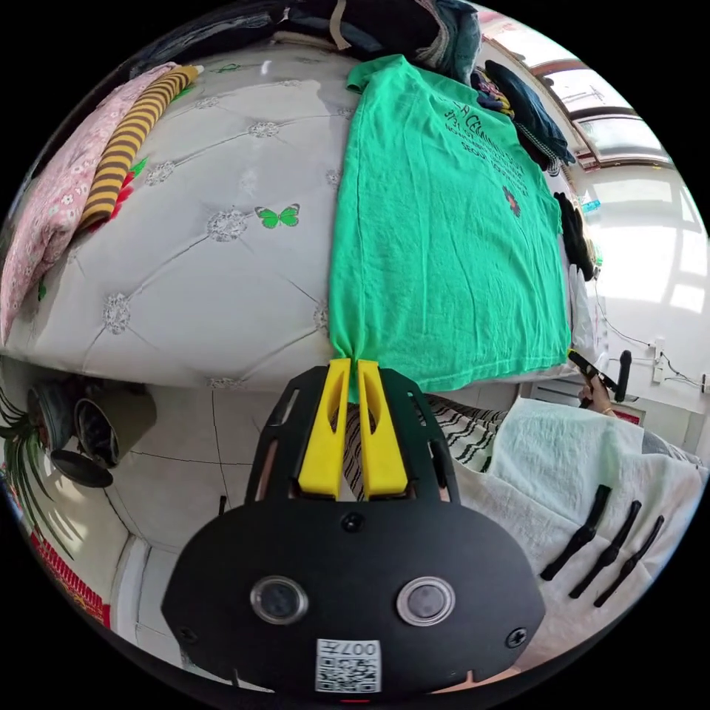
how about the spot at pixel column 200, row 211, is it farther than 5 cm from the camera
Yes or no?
Yes.
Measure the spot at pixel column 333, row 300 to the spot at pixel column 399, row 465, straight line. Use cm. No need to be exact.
14 cm.
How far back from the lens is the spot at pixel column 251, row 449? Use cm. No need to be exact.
98 cm.
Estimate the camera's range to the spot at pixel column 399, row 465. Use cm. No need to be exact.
7 cm.
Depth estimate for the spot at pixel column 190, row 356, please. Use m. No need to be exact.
0.14 m.
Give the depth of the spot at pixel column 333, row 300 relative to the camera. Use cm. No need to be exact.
17 cm.
